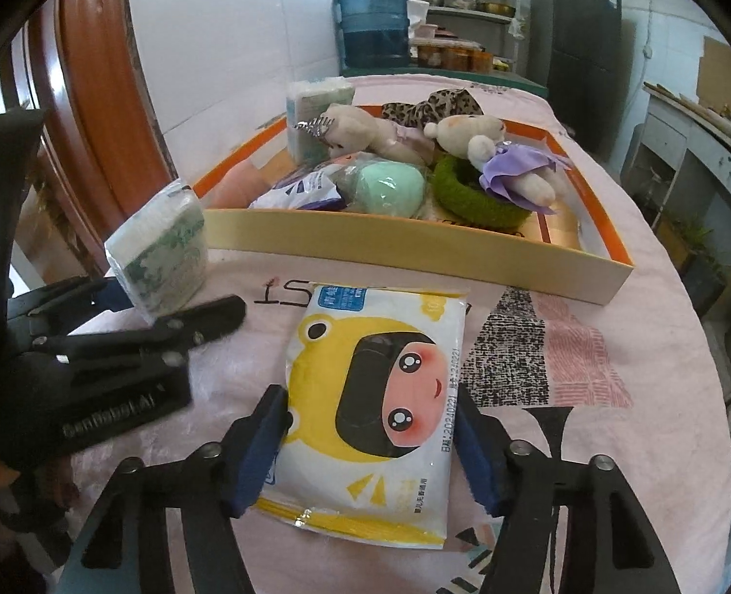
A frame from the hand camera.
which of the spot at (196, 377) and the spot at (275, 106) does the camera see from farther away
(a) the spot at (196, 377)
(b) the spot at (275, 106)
(b) the spot at (275, 106)

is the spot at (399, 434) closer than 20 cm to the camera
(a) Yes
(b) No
(a) Yes

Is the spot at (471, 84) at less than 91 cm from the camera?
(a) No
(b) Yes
(b) Yes

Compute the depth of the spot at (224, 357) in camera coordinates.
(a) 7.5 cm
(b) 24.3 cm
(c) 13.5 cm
(c) 13.5 cm

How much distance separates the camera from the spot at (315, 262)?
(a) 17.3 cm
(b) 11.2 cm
(a) 17.3 cm

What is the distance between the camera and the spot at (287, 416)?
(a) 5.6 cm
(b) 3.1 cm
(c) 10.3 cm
(c) 10.3 cm

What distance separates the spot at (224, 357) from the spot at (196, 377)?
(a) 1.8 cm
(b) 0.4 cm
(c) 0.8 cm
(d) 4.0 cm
(a) 1.8 cm

